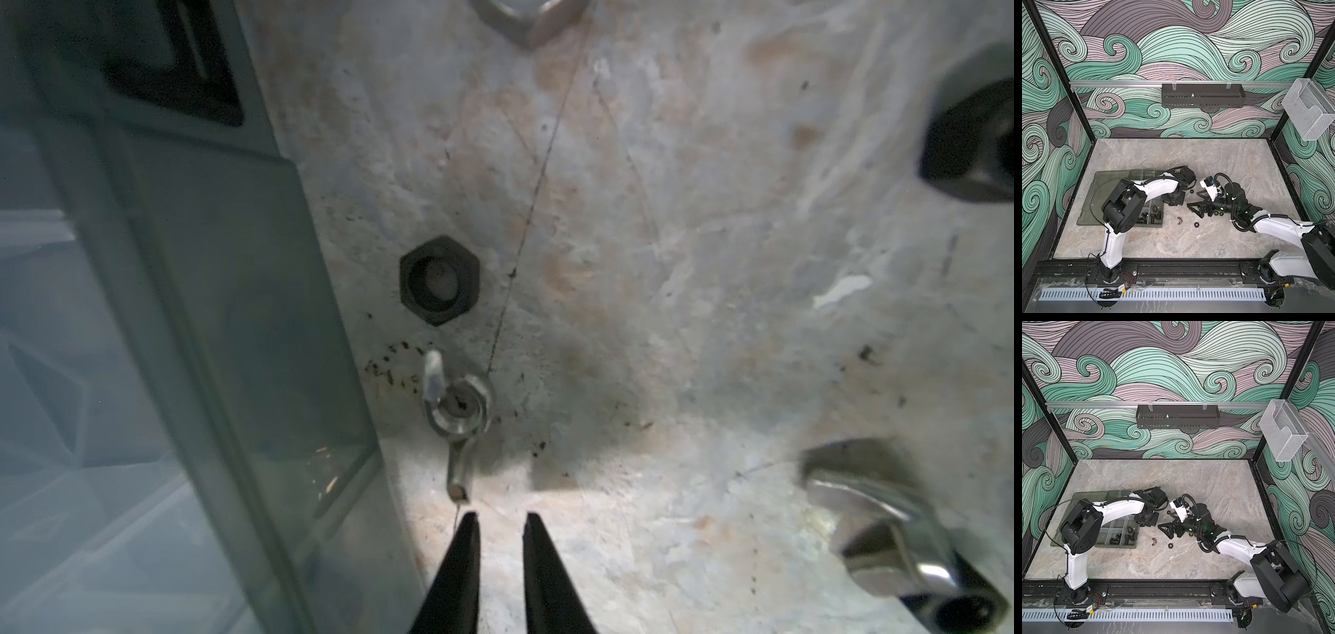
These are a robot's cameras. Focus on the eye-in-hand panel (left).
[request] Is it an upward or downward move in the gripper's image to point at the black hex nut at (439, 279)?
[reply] Up.
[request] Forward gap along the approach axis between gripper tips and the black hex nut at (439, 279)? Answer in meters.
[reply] 0.023 meters.
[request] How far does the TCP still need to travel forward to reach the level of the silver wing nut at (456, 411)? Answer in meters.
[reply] 0.021 meters.
